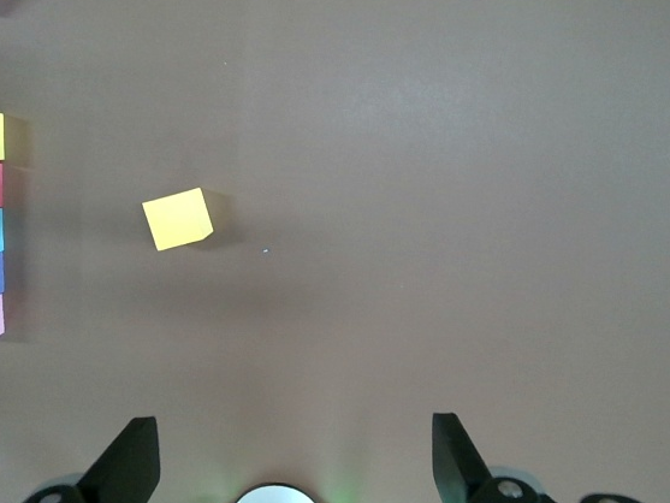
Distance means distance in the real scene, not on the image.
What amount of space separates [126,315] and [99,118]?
0.274 metres

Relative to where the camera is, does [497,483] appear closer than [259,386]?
Yes

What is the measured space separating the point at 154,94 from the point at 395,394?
1.756ft

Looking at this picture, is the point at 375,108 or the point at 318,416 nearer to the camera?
the point at 375,108

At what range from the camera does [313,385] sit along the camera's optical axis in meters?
0.689

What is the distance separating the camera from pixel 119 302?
657 mm

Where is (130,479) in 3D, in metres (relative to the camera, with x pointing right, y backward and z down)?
(-0.056, -0.126, 0.063)

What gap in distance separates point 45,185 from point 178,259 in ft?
0.666

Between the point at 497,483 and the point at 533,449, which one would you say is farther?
the point at 533,449

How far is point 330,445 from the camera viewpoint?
711mm

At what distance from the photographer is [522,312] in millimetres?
669

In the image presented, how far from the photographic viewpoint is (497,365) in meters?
0.686

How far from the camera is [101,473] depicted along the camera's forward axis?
0.114 m

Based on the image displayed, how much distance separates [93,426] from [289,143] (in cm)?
52.0

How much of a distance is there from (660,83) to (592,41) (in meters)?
0.108

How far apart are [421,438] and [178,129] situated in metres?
0.569

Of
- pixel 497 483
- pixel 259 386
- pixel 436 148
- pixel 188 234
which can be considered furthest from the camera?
pixel 259 386

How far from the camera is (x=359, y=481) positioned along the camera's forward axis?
0.725m

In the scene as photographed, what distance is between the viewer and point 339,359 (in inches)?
26.78

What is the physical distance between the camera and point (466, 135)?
614mm

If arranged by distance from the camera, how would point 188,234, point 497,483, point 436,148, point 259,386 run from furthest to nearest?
point 259,386 → point 436,148 → point 188,234 → point 497,483

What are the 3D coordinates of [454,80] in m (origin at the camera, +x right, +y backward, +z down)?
(0.153, -0.599, -0.220)

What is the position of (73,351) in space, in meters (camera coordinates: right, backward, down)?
(-0.384, -0.672, 0.148)
